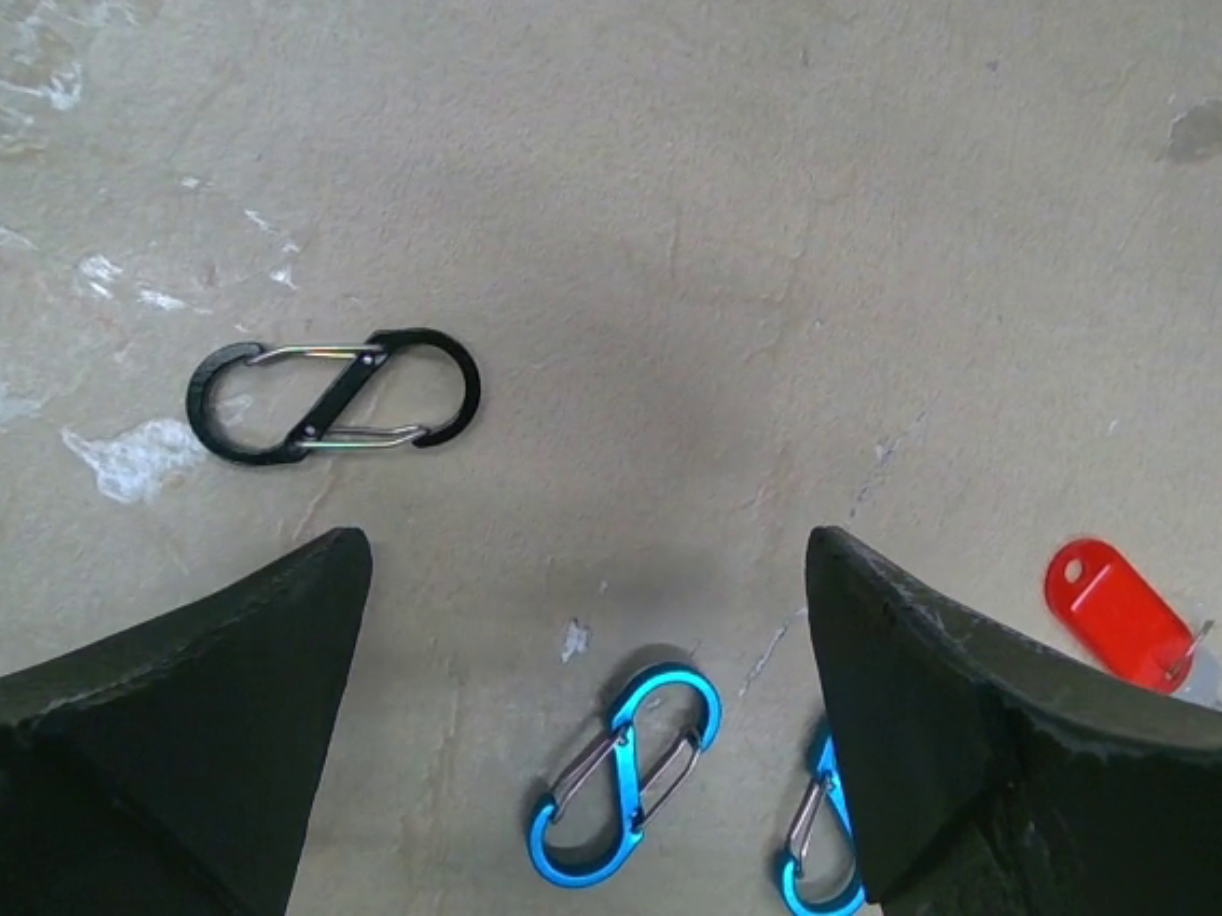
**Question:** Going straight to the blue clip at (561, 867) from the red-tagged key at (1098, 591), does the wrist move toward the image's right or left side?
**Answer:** left

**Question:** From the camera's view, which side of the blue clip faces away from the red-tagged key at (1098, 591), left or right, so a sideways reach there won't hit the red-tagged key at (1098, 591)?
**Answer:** left

